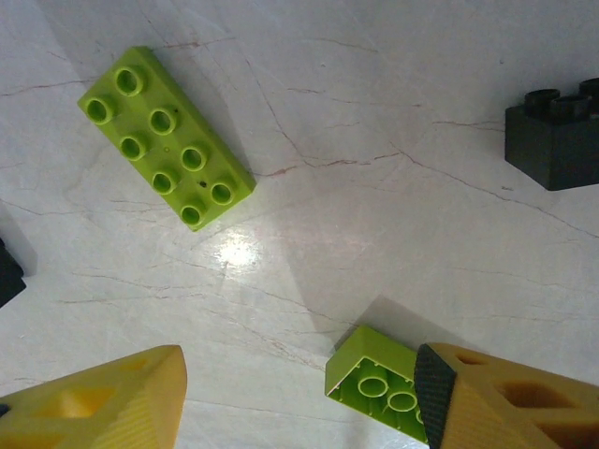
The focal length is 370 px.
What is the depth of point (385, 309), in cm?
16.9
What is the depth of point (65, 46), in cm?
13.1
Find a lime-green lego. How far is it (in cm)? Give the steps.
Pixel: (136, 103)
Endpoints: (108, 70), (222, 213)
Size in pixels = sqrt((222 - 108)^2 + (213 - 70)^2) = 183 px
Real size: about 6.2 cm
Distance = focal length * real size / size in pixels = 370 * 6.2 / 183 = 12.5 cm
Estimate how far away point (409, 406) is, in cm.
16.6
